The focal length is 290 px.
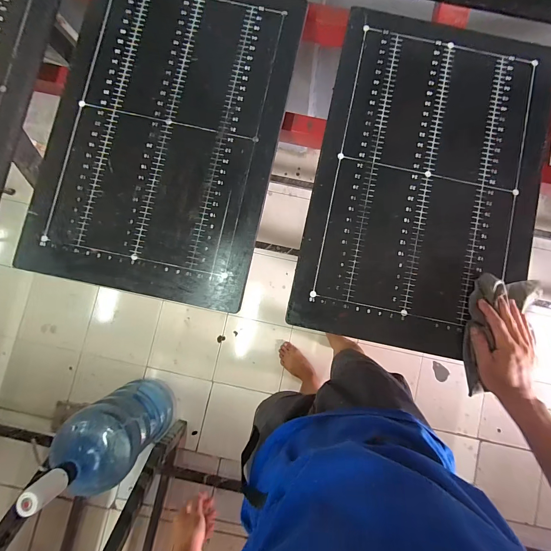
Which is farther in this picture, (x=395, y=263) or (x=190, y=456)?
(x=190, y=456)

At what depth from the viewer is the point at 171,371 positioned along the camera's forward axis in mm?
1469

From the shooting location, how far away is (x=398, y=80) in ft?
1.66

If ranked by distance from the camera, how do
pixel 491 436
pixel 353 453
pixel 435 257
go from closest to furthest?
1. pixel 353 453
2. pixel 435 257
3. pixel 491 436

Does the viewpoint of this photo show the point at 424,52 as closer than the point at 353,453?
No

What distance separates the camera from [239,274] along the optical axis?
1.702ft

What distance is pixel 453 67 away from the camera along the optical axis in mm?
498

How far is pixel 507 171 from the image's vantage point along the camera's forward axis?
487mm

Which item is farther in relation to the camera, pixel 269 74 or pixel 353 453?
pixel 269 74

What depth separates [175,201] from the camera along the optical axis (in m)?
0.53

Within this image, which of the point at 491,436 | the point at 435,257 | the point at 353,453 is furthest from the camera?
the point at 491,436

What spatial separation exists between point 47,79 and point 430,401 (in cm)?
173.0

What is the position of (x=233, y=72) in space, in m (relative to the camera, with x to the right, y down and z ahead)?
(-0.076, -0.374, 0.525)

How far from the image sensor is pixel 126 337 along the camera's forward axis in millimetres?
1601

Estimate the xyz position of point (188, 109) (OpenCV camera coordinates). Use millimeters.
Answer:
(-156, -303, 530)

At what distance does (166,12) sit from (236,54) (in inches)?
6.06

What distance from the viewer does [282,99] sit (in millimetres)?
520

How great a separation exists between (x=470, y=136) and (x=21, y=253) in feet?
2.68

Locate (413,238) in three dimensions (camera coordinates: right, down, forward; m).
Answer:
(0.241, -0.065, 0.494)

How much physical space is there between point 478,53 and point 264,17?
40.4 centimetres

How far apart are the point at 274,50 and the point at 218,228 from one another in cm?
34.8

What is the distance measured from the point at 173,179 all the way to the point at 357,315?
401 mm

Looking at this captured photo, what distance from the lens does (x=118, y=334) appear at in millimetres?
1615
